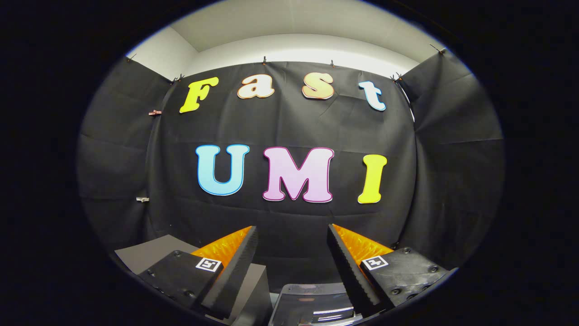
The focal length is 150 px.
Q1. how far away is the point at x=391, y=150 from the camera in this shot
A rough figure will do. Tell me briefly.
A1. The depth of the point at x=391, y=150 is 54 cm.

Q2. Please tell me the depth of the point at x=333, y=203 as seen from the camera. A rough figure will do. Tell me briefly.
A2. From where the picture was taken, the point at x=333, y=203 is about 53 cm away.

Q3. How far back from the lens is the point at x=279, y=267? A rough figure will do. Tell me briefly.
A3. The depth of the point at x=279, y=267 is 52 cm.

